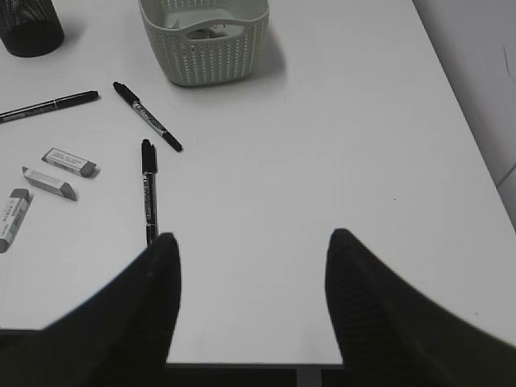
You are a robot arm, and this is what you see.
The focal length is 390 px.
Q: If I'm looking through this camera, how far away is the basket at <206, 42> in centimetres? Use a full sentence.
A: Along the camera's viewing axis, the basket at <206, 42> is 45.1 centimeters out.
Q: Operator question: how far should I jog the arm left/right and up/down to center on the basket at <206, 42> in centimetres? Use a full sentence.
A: The alignment correction needed for the basket at <206, 42> in the gripper's frame is 4.8 centimeters left and 2.7 centimeters up.
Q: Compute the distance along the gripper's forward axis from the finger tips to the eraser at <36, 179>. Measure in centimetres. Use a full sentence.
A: To be level with the eraser at <36, 179>, the gripper must still advance 27.1 centimeters.
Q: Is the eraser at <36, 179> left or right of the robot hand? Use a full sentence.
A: Measured against the claw, the eraser at <36, 179> lies left.
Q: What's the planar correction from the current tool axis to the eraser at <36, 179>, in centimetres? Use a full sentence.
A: To center the eraser at <36, 179> on the tool axis, the gripper moves 21.5 centimeters left and 9.4 centimeters down.
